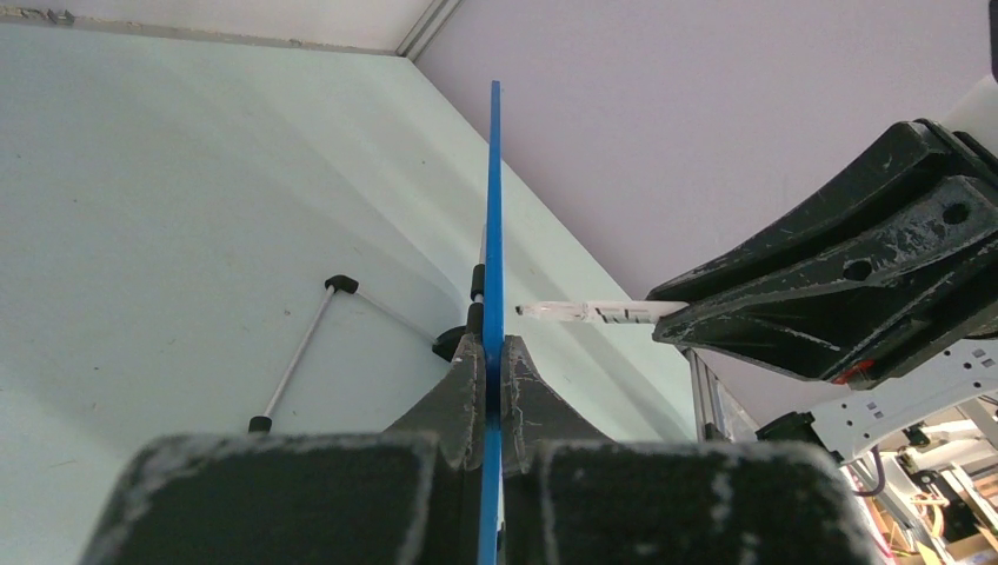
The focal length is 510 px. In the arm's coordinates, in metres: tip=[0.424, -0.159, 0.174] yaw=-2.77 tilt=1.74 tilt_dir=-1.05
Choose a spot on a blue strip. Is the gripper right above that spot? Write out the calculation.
Blue strip: pixel (493, 328)
Where the gripper would land: (244, 559)
Gap right in the picture ≈ -0.008 m, ignoring height (the point only appears right of the landing spot because of the viewpoint)
Gap up in the picture ≈ -0.003 m
Picture right, in the arm's axes = (cos(yaw), sin(yaw)) = (cos(-2.77), sin(-2.77)) = (-0.932, -0.363)
Picture up, in the arm's axes = (-sin(yaw), cos(yaw)) = (0.363, -0.932)
Move = gap right · picture right + gap up · picture up = -0.008 · (-0.932, -0.363) + (-0.003) · (0.363, -0.932) = (0.006, 0.006) m
Target = tip + move = (0.424, -0.159) + (0.006, 0.006) = (0.430, -0.153) m
Length of the move = √(0.006² + 0.006²) = 0.008 m
Lined up (within 0.02 m)? 0.008 < 0.02, so yes
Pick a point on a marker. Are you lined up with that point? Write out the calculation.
Marker: pixel (600, 311)
Where the gripper would land: (244, 559)
Gap right in the picture ≈ 0.059 m
Gap up in the picture ≈ 0.062 m
Picture right, in the arm's axes = (cos(yaw), sin(yaw)) = (cos(-2.77), sin(-2.77)) = (-0.932, -0.363)
Picture up, in the arm's axes = (-sin(yaw), cos(yaw)) = (0.363, -0.932)
Move = gap right · picture right + gap up · picture up = 0.059 · (-0.932, -0.363) + 0.062 · (0.363, -0.932) = (-0.032, -0.079) m
Target = tip + move = (0.424, -0.159) + (-0.032, -0.079) = (0.392, -0.238) m
Length of the move = √((-0.032)² + (-0.079)²) = 0.085 m
Lined up (within 0.02 m)? 0.085 ≥ 0.02, so no
